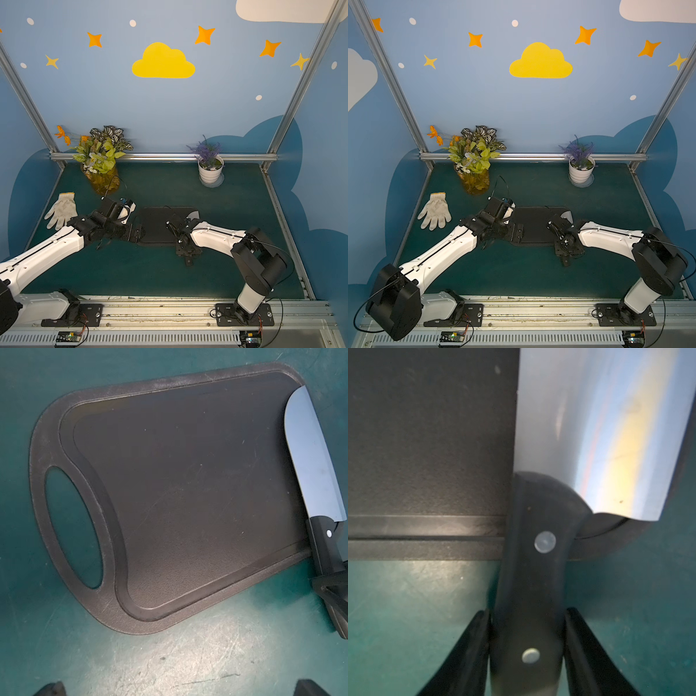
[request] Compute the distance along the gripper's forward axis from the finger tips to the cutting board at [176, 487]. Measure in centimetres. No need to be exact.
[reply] About 16 centimeters
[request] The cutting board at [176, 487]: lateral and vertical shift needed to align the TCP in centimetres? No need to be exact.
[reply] Left by 0 centimeters, up by 3 centimeters
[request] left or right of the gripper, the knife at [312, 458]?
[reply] Right
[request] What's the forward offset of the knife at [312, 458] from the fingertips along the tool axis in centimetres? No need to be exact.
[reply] About 21 centimeters
